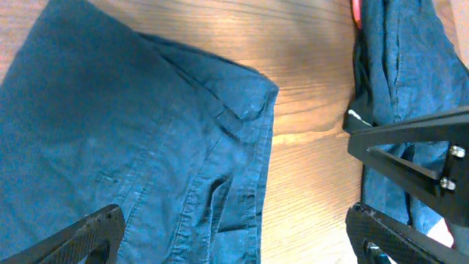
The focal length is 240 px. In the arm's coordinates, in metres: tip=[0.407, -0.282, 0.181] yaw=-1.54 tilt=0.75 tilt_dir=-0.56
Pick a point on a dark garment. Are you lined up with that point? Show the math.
Dark garment: at (137, 116)
Going straight down, the gripper lands at: (157, 184)
Gap right in the picture ≈ -0.024 m
Gap up in the picture ≈ 0.074 m
Picture right, in the arm's axes = (cos(yaw), sin(yaw)) = (cos(-1.54), sin(-1.54)) = (0.031, -1.000)
Picture up, in the arm's axes = (-sin(yaw), cos(yaw)) = (1.000, 0.031)
Move = gap right × picture right + gap up × picture up = -0.024 × (0.031, -1.000) + 0.074 × (1.000, 0.031) = (0.073, 0.026) m
New position = tip + move = (0.407, -0.282) + (0.073, 0.026) = (0.480, -0.256) m
Length of the move = √(0.073² + 0.026²) = 0.077 m
Lined up (within 0.02 m)? 0.077 ≥ 0.02, so no
